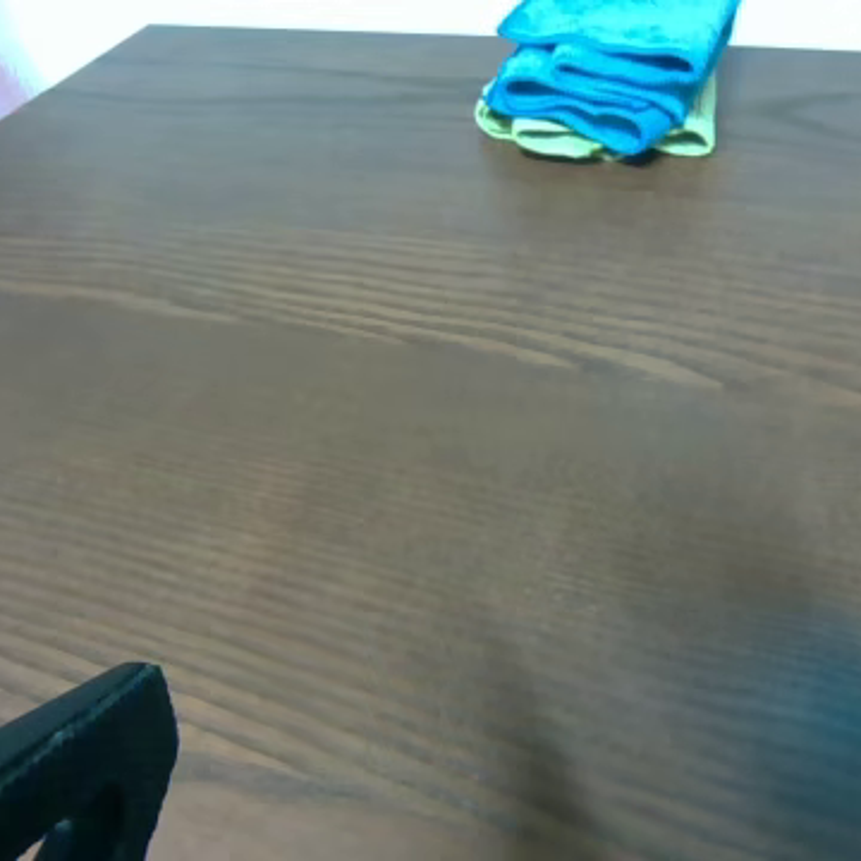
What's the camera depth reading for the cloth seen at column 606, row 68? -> Roughly 41.4 centimeters.
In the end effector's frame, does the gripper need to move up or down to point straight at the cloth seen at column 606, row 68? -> Up.
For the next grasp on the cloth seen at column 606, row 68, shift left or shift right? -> Right.
